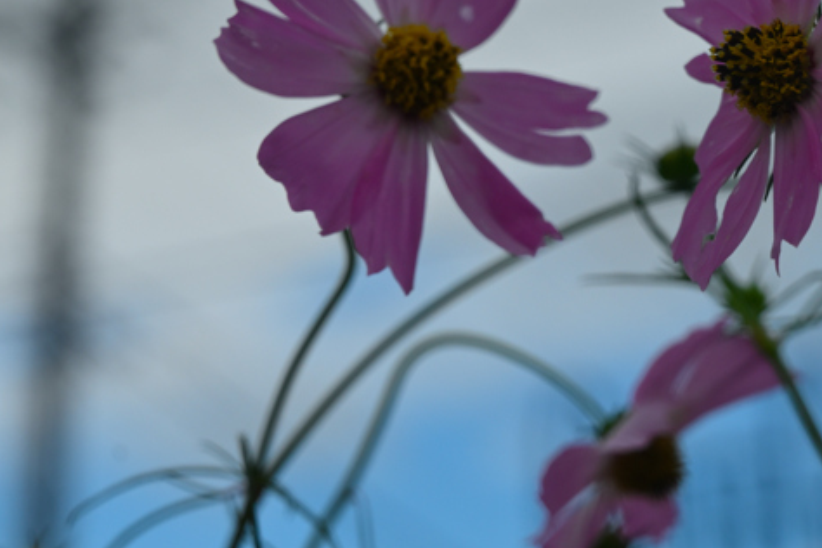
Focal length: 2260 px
Jaw opening for the yellow flower center near column 767, row 70?
(A) 12.8 cm
(B) 3.1 cm
(C) 6.3 cm
(D) 1.6 cm
(D) 1.6 cm
Give the true size of the flower petal near column 710, row 184 along its longest axis.
(A) 1.6 cm
(B) 8.6 cm
(C) 2.8 cm
(D) 4.9 cm
(C) 2.8 cm
What is the direct line distance between the flower petal near column 710, row 184 and the pink cosmos flower near column 403, row 73?
(A) 13.4 cm
(B) 6.9 cm
(B) 6.9 cm
